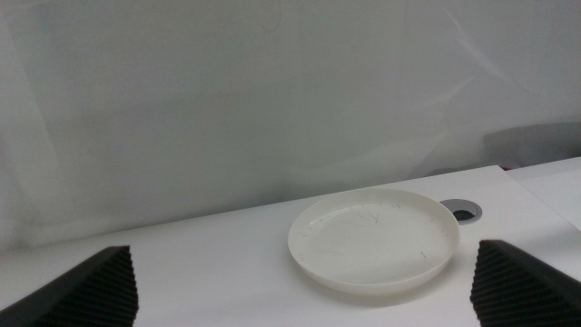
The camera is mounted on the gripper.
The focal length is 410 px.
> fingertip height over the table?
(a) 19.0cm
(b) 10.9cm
a
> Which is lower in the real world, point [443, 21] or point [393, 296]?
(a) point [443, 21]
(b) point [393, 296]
b
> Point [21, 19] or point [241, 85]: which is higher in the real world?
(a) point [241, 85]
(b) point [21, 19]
b
